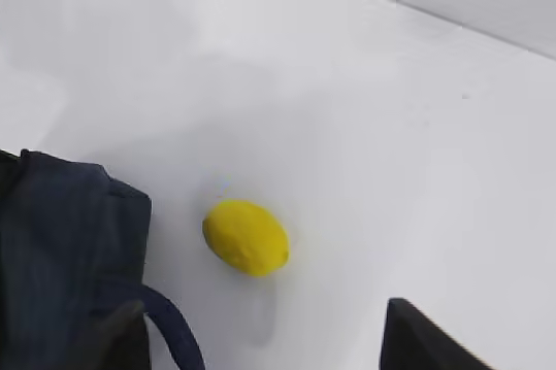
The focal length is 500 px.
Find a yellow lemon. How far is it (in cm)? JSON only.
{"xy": [246, 236], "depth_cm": 39.0}
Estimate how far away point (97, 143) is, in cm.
44.1
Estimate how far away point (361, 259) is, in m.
0.408
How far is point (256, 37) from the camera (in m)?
0.452
